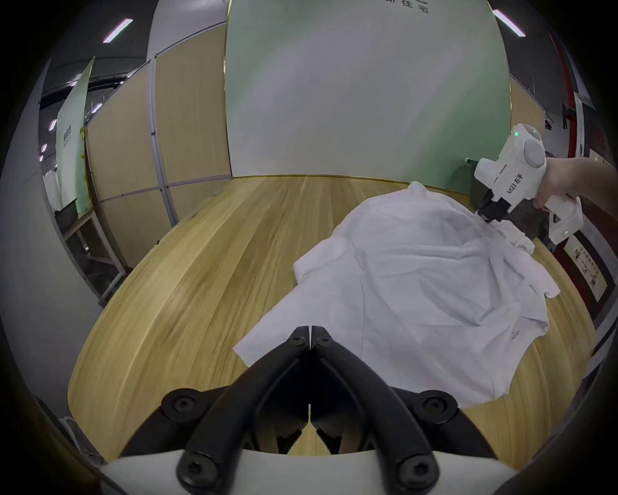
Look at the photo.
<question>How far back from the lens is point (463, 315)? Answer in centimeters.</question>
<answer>Looks like 16cm.</answer>
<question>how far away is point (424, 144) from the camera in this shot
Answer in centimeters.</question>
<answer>Somewhere near 48cm.</answer>
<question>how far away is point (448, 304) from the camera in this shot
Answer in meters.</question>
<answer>That's 0.18m.</answer>
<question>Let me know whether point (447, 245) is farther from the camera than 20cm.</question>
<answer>Yes.</answer>
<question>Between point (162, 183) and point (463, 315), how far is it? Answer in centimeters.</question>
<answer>Straight line: 107cm.</answer>
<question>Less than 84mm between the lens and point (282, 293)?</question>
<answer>No.</answer>
